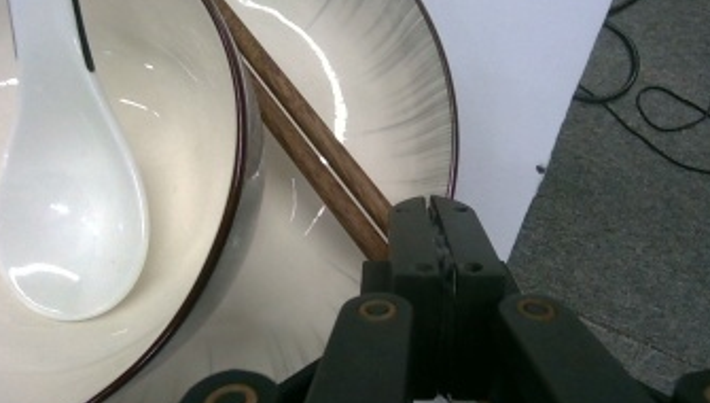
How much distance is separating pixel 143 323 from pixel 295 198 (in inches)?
2.28

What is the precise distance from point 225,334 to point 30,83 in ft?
0.281

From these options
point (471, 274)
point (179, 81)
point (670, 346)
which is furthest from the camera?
point (670, 346)

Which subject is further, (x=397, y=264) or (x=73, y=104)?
(x=73, y=104)

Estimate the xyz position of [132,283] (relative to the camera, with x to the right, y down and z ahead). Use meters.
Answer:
(-0.063, 0.023, 0.135)

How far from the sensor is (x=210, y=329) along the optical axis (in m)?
0.149

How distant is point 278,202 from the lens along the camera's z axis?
15.6cm

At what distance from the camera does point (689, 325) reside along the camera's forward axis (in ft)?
2.480

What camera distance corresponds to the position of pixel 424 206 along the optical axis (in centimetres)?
11.3

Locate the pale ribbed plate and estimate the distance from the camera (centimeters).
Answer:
(365,56), 15.9 centimeters

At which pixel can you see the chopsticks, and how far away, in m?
[306, 141], 0.129 m

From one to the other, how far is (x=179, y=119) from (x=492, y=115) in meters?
0.108

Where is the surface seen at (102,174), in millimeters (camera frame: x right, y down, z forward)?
(-68, -7, 129)

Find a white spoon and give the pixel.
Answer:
(62,187)

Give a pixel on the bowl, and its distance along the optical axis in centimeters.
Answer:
(219, 115), 13.7 centimeters

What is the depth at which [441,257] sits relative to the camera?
0.086 metres

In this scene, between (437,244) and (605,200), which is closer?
(437,244)

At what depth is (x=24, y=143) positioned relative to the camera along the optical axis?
0.125 m

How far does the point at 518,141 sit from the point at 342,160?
0.255 feet

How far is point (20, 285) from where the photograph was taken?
0.446ft

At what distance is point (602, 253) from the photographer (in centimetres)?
77.9
